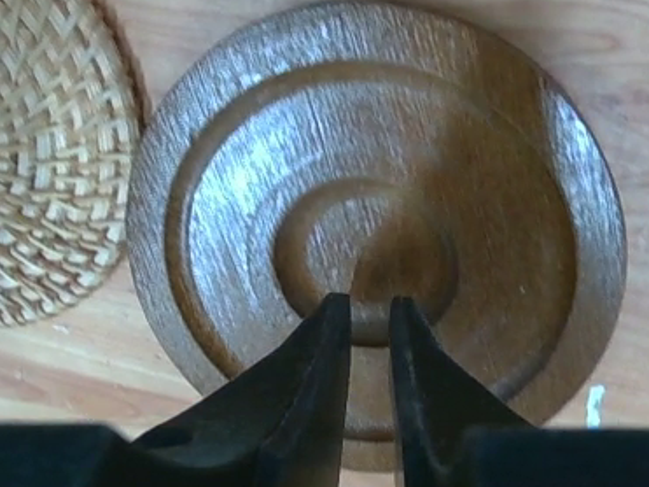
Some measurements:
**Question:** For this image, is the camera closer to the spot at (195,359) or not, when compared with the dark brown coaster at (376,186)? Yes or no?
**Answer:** no

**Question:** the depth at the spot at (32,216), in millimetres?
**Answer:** around 170 mm

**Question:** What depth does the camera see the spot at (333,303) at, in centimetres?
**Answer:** around 13.9 cm

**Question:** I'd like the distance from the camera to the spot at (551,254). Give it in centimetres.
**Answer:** around 13.8 cm

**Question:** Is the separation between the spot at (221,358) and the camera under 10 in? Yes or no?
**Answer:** yes

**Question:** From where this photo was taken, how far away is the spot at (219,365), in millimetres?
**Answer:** around 167 mm

